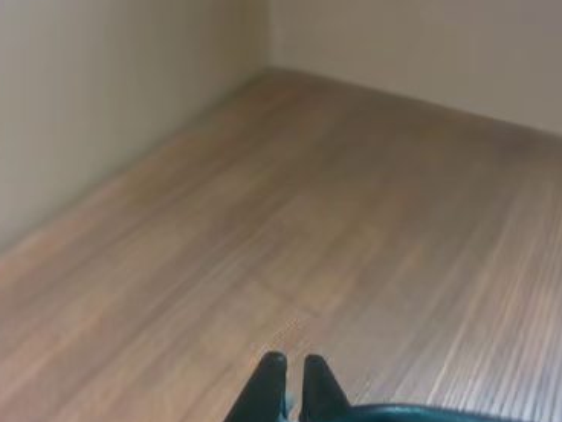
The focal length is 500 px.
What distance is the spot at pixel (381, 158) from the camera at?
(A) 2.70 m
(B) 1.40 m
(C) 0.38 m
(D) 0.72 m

(D) 0.72 m

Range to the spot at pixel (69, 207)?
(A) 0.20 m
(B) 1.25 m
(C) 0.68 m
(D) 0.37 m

(C) 0.68 m

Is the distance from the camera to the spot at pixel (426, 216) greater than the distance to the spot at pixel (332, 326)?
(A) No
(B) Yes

(B) Yes

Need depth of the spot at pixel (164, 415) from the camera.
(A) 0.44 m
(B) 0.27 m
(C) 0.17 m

(A) 0.44 m

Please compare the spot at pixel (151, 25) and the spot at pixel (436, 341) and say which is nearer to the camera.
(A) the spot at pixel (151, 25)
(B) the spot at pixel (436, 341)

(B) the spot at pixel (436, 341)

